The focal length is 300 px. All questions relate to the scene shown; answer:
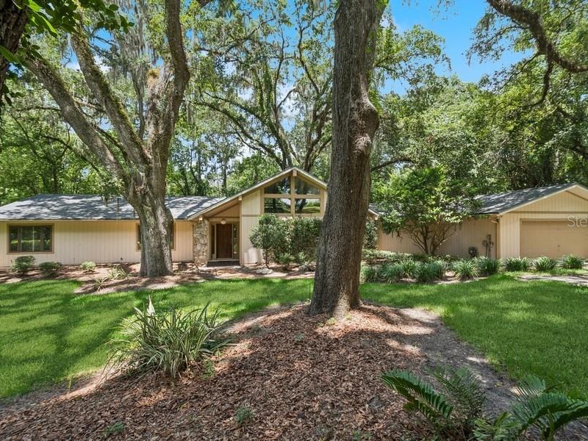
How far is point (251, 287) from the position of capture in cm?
908

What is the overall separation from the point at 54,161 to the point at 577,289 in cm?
2633

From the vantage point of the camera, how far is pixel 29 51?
87.2 inches

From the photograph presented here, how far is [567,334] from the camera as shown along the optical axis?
4.40 metres

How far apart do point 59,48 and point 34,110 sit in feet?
20.4

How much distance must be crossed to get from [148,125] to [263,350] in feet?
33.6

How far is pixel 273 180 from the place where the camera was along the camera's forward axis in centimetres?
1396

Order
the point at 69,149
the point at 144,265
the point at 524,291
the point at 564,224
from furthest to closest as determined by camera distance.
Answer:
the point at 69,149, the point at 564,224, the point at 144,265, the point at 524,291

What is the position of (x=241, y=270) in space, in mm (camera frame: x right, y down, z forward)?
(-2266, 2159, 13034)

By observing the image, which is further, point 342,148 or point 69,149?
point 69,149

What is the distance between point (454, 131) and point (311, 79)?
792 centimetres

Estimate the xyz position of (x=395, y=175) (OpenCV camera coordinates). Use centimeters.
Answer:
(483, -215, 1395)

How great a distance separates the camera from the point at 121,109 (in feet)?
33.6

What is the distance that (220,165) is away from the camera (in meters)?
27.5

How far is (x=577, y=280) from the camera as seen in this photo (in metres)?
8.50

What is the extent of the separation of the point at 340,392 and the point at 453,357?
1.93 meters

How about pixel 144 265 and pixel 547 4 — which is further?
pixel 144 265

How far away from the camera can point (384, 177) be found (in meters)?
21.1

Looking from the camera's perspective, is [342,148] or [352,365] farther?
[342,148]

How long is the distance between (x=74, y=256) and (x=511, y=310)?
18070mm

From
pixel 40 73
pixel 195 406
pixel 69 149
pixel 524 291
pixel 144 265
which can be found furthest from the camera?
pixel 69 149

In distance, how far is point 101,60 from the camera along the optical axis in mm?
11389

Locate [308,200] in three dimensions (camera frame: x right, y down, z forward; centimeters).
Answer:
(72, -99, 1451)
